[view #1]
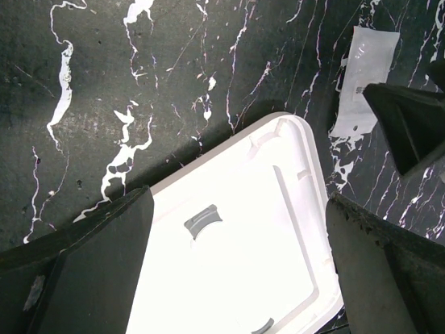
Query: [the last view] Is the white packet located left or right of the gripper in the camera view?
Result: Right
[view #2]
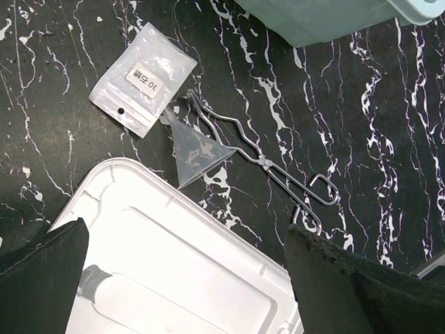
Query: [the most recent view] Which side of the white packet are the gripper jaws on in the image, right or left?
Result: Right
